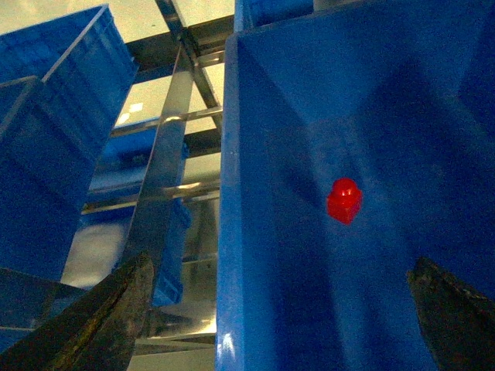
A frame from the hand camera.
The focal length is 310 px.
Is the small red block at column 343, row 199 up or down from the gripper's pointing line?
down
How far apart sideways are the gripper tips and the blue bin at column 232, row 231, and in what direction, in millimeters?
left: 26 millimeters
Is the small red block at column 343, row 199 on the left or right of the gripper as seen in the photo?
right
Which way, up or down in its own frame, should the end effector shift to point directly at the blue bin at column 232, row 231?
down
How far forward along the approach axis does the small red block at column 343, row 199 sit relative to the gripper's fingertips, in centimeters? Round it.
24 centimeters
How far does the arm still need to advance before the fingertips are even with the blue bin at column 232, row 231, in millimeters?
104 millimeters
